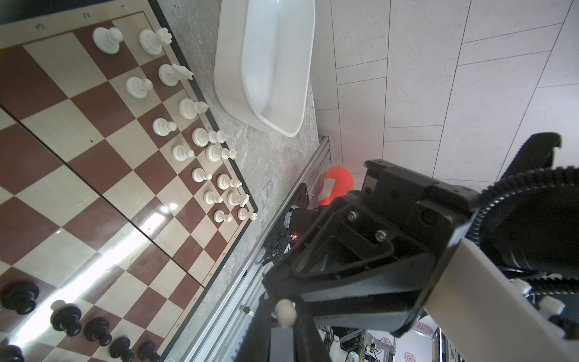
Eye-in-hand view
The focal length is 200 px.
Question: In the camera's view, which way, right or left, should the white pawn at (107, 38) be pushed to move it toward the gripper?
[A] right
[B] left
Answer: A

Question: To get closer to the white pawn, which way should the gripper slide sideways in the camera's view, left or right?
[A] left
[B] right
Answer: A

